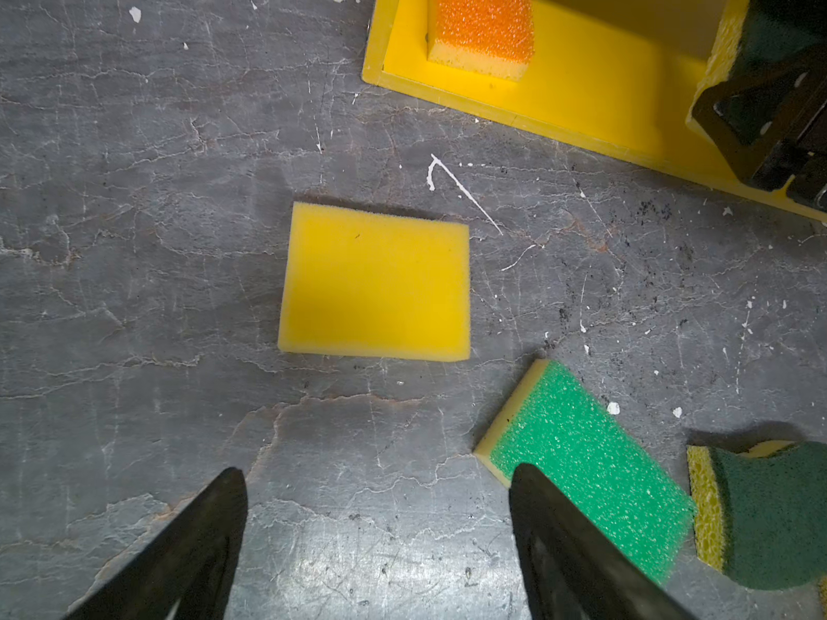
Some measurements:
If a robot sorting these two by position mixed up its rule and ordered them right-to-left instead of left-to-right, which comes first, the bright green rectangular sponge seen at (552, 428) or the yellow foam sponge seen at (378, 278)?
The bright green rectangular sponge
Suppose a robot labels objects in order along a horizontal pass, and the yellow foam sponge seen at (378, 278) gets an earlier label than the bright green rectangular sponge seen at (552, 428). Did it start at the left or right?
Left
